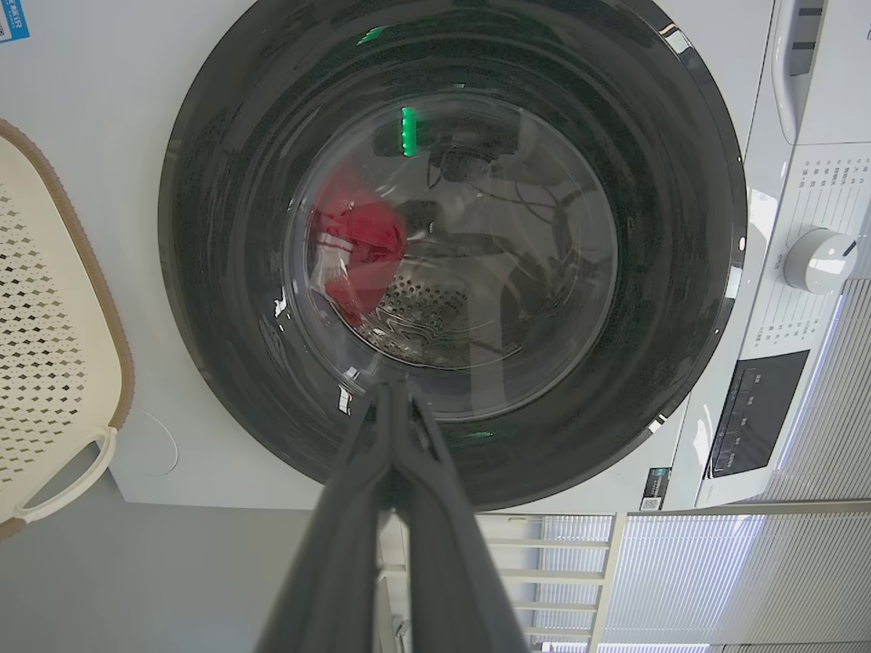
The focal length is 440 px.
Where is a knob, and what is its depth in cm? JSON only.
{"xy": [818, 261], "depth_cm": 34.7}
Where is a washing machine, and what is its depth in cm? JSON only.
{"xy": [351, 151], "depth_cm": 37.2}
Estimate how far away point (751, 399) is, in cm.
41.6
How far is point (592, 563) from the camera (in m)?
1.486
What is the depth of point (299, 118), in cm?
32.7
